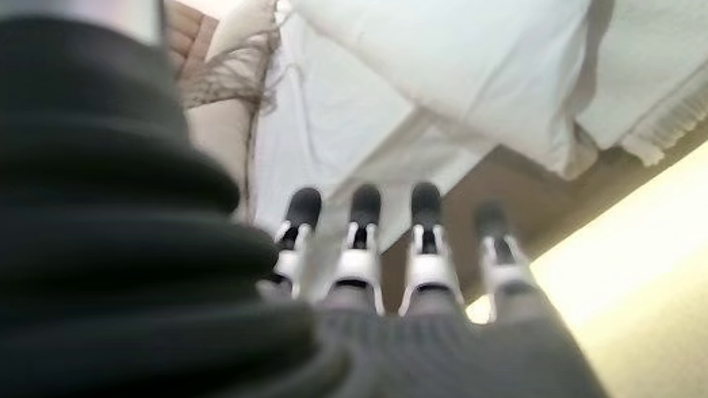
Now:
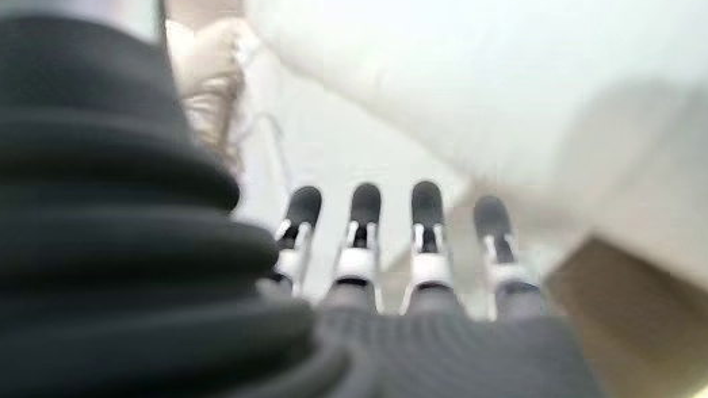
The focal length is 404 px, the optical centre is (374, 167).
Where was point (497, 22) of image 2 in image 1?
[433, 1]
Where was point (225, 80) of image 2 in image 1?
[265, 36]
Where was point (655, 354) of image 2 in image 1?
[529, 226]
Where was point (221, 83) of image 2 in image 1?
[261, 39]
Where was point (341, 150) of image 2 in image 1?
[344, 91]
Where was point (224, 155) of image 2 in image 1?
[262, 97]
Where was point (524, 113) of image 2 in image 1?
[442, 61]
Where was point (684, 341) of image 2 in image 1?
[547, 219]
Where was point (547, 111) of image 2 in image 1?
[454, 61]
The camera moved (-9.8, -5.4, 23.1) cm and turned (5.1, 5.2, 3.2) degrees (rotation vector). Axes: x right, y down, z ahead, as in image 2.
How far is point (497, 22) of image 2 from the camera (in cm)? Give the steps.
Match in image 1: (433, 1)
Lens distortion: small
Corrected for the turn = (433, 1) rotated by (-5.1, -5.2, -3.2) degrees = (387, 41)
Shift in x = 387 − 497 = -110 px
Pixels from centre = 387 − 374 = 13 px
Depth = (focal length × move right − pixels from centre × move ahead) ÷ shift = (404 × (-9.8) − 13 × 23.1) ÷ (-110) = (-3959.2 − 300.3) ÷ (-110) = -4259.5 ÷ (-110) = 38.7 cm
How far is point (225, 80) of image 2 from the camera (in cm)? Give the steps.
Match in image 1: (265, 36)
Lens distortion: small
Corrected for the turn = (265, 36) rotated by (-5.1, -5.2, -3.2) degrees = (221, 79)
Shift in x = 221 − 225 = -4 px, too small to triangulate
Depth ≈ 130.2 cm
